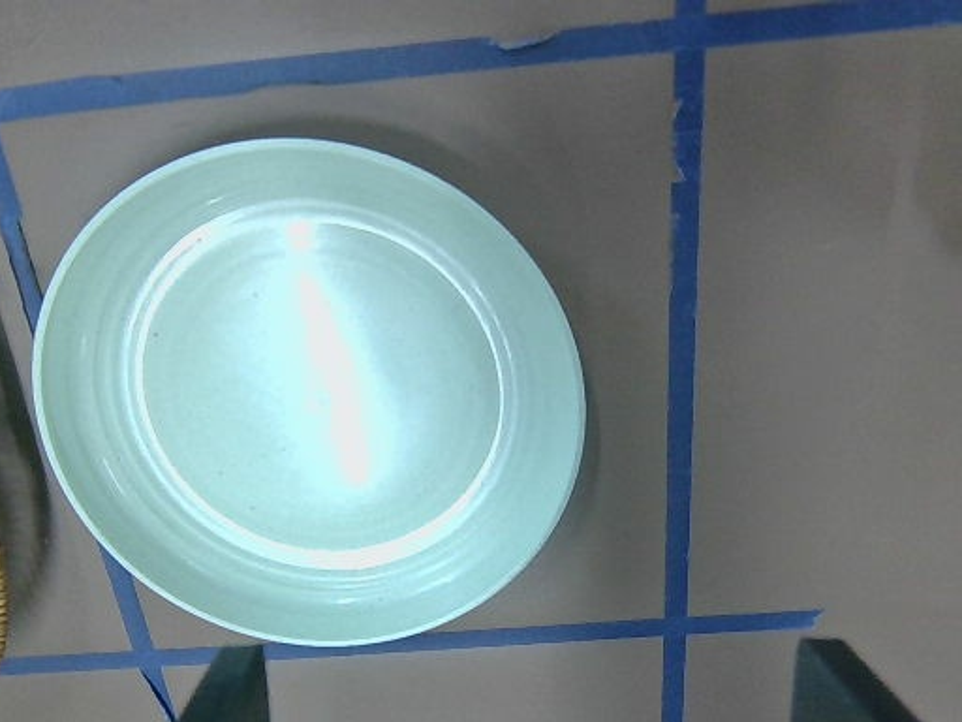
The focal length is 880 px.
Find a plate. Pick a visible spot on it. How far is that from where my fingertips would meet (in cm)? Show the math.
Where the fingertips would meet: at (528, 662), depth ≈ 15.9 cm
Plate: at (310, 393), depth ≈ 33.2 cm
Ahead = object depth - fingertip depth = 33.2 - 15.9 = 17.3 cm
Right of the fingertips ≈ -7.0 cm
Down from the fingertips ≈ -6.0 cm
Total distance = sqrt(ahead^2 + right^2 + down^2) = sqrt(17.3^2 + (-7.0)^2 + (-6.0)^2) = 19.6 cm
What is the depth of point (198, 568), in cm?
35.6
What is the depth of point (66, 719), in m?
0.417
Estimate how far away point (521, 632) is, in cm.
38.8
